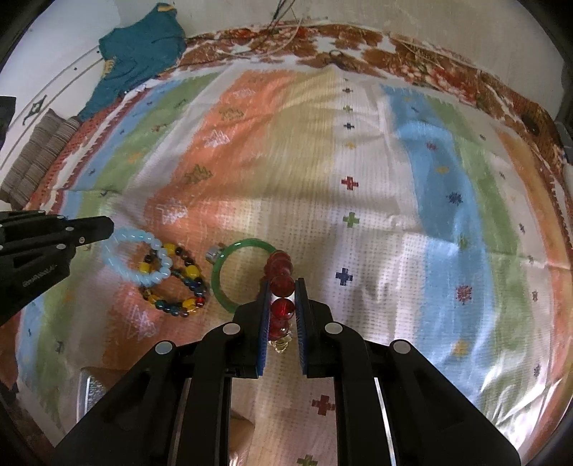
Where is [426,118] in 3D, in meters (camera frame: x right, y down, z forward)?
(0.264, -0.217, 0.309)

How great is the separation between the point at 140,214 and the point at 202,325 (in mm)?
154

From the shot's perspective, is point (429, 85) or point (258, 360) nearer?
point (258, 360)

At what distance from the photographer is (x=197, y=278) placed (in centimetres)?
19.7

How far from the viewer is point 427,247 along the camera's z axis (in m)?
0.191

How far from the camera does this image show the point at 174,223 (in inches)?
8.72

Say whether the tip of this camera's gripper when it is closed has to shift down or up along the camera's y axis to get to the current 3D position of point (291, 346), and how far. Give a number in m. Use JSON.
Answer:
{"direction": "down", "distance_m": 0.056}

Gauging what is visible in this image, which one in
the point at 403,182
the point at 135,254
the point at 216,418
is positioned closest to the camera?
the point at 216,418

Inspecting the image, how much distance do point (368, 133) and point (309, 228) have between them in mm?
183

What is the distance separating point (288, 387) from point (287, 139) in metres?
0.285

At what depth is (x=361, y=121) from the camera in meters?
0.295

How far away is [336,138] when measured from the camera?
275 millimetres

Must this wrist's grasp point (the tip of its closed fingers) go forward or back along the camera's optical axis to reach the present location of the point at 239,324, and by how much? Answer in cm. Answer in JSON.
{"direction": "back", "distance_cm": 4.5}

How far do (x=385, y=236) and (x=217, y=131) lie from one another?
0.273 metres

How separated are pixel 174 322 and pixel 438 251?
0.902 ft

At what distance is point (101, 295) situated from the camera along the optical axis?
0.182 meters

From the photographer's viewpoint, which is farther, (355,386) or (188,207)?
(188,207)

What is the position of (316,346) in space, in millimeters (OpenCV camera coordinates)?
(11, 41, 73)

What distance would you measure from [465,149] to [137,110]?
0.709 meters

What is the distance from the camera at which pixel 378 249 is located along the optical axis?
0.195 meters

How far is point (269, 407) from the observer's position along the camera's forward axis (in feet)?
0.469

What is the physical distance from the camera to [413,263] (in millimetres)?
188

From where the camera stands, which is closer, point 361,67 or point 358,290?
point 358,290

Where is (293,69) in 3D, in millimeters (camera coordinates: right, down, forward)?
(16, -380, 404)

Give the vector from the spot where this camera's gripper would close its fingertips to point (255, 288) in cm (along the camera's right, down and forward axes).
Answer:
(-2.9, 1.2, 6.6)

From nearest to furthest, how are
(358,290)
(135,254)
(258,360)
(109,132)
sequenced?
(258,360)
(358,290)
(135,254)
(109,132)

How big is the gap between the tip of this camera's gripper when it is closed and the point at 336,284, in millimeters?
73
